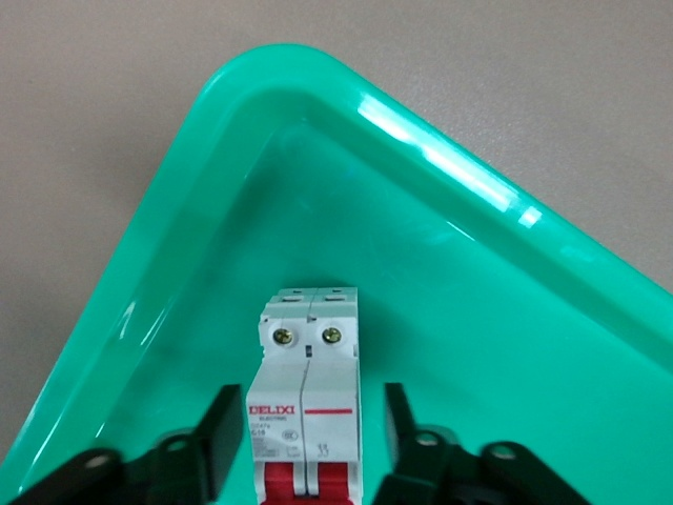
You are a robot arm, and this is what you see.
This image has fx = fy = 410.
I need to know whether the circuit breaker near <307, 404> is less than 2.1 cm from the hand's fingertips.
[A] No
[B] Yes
A

